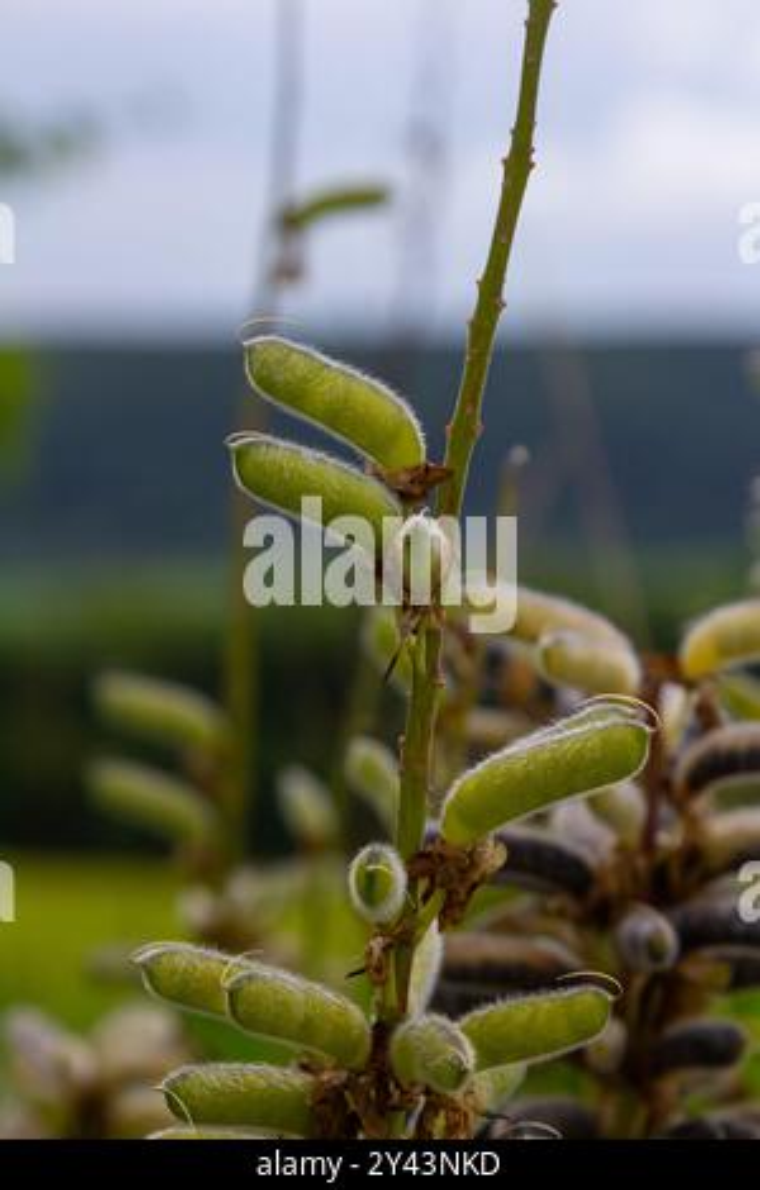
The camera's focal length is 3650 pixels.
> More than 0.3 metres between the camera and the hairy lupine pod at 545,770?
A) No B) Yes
B)
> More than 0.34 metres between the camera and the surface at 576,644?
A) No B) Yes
B)
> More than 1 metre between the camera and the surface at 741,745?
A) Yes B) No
B)
